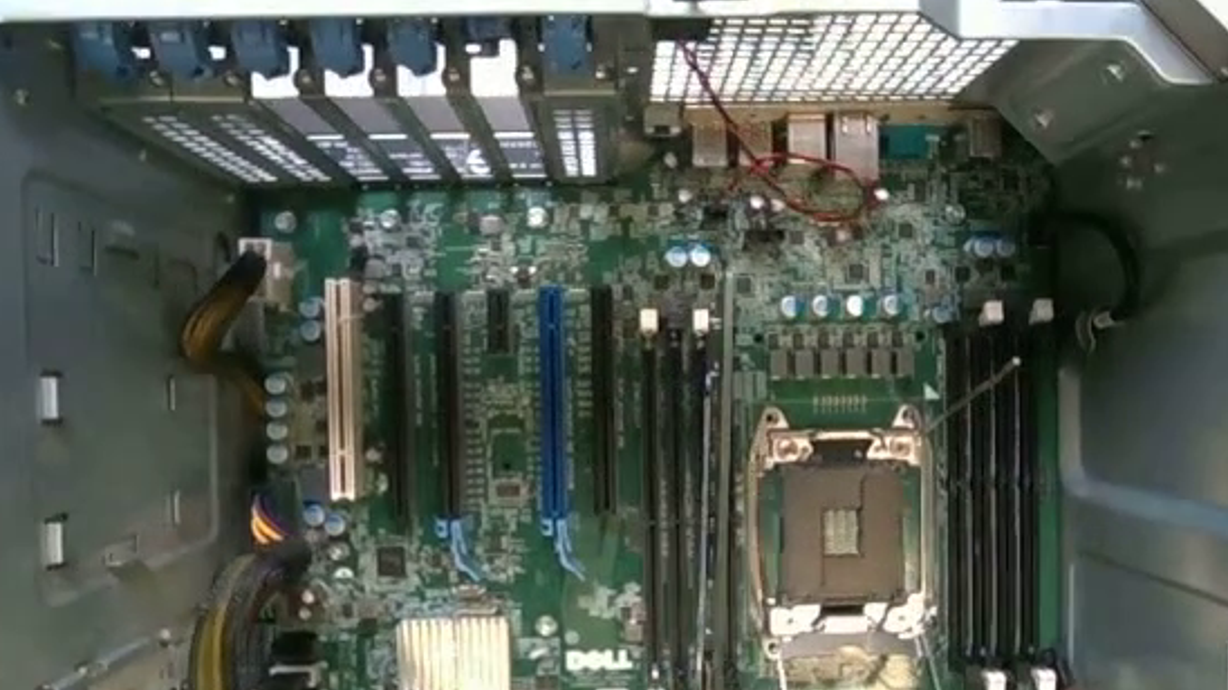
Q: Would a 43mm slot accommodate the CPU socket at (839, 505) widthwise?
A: no
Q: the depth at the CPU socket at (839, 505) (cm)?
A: 36.1cm
